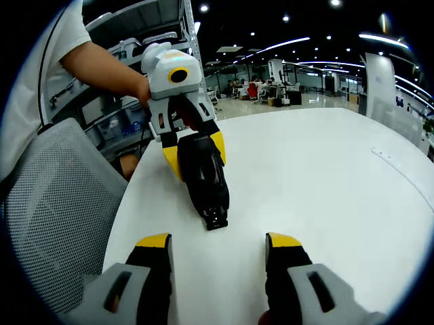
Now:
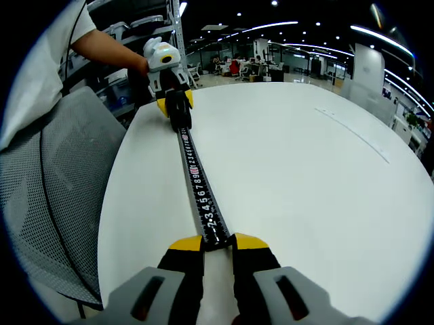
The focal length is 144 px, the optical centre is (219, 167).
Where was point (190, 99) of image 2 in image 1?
[222, 150]
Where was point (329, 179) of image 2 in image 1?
out of view
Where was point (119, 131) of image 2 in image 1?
[117, 184]
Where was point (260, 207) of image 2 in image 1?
out of view
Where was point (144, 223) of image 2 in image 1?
out of view
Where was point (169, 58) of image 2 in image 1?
[184, 74]
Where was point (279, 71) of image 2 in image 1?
[297, 92]
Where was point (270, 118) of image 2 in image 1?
[340, 179]
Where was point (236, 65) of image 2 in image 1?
[254, 88]
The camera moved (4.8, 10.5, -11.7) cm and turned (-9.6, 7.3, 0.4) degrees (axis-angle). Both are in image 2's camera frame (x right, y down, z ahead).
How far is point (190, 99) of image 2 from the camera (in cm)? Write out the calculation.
Match in image 1: (222, 150)
Lens distortion: too large to triangulate
Depth by eye ≈ 31.5 cm
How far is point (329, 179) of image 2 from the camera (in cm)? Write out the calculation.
Match in image 1: out of view, so can't triangulate
Depth by eye ≈ 16.2 cm
